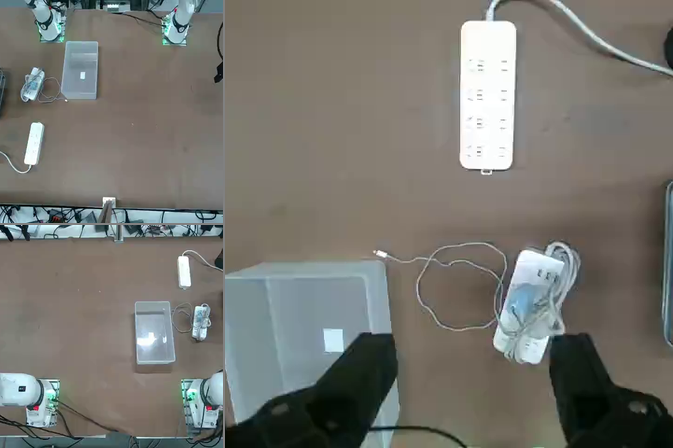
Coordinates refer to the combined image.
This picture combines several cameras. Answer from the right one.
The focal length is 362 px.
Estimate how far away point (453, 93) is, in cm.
55.4
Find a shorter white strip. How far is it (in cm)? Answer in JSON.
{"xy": [532, 302], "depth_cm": 57.0}
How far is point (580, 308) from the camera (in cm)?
62.2
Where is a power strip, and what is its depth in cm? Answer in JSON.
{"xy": [488, 96], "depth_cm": 53.3}
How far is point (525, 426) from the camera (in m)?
0.673
